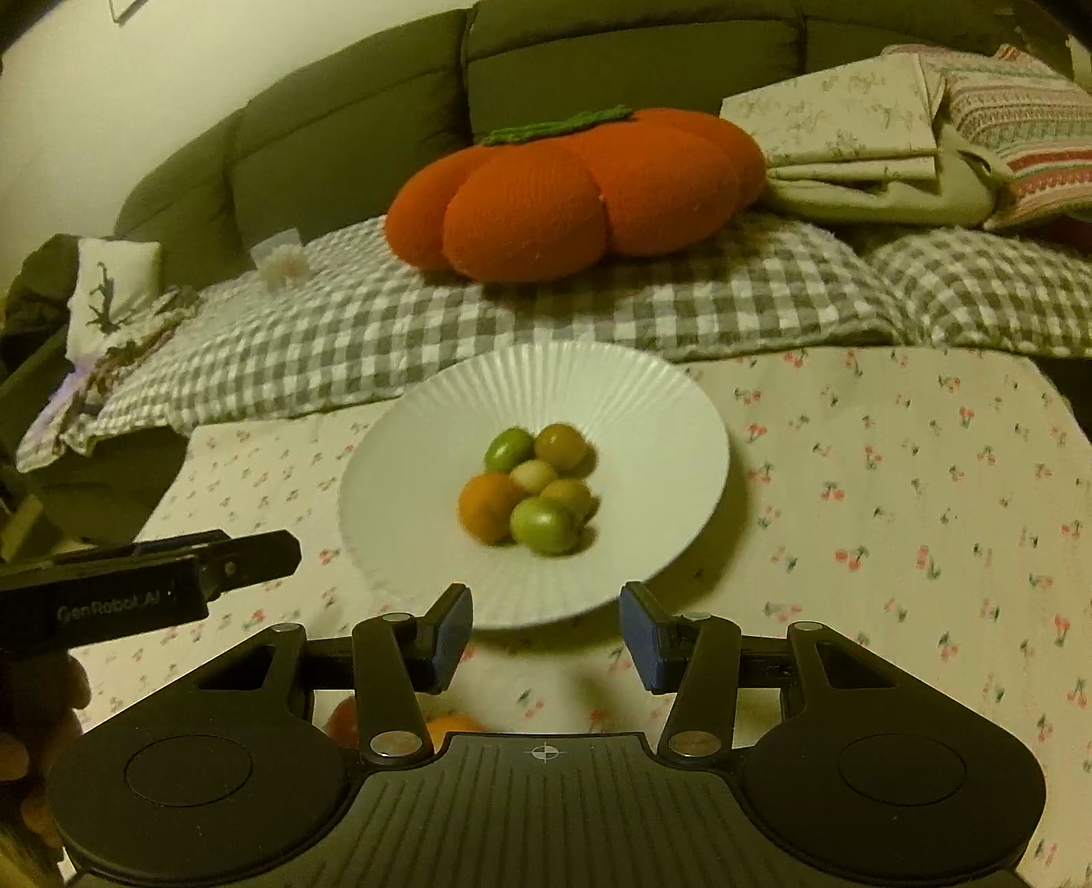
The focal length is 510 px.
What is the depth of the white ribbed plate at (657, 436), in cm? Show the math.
Physical size ≈ 20.3 cm
Opposite edges: (343, 537), (724, 430)
Apparent size = √((724 - 343)² + (537 - 430)²) = 396 px
Depth = focal length × physical size / apparent size = 510 × 20.3 / 396 = 26.1 cm
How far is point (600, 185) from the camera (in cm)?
32.3
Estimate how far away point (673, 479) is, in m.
0.250
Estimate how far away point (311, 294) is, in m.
0.500
